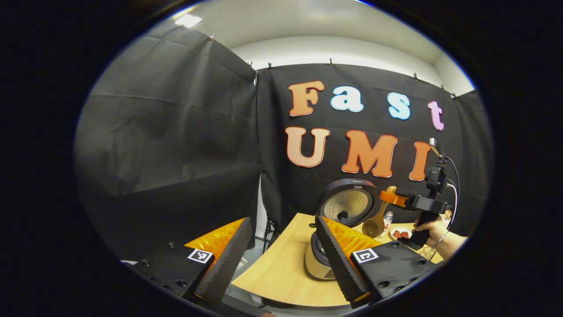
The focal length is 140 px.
sensor-to-spoon located at column 377, row 220 distance - 32 cm.
the cooker located at column 350, row 204 z-depth - 45 cm.
distance pixel column 272, row 233 to pixel column 292, row 265 - 92 cm.
lens-to-pixel column 396, row 178 distance - 72 cm.
sensor-to-pixel column 272, row 233 distance - 126 cm.
nearest pick (pixel column 289, row 106, pixel column 293, row 234) - Pixel column 293, row 234.
spatial distance the cooker located at column 350, row 204 to the spoon located at column 377, row 220 - 14 cm.
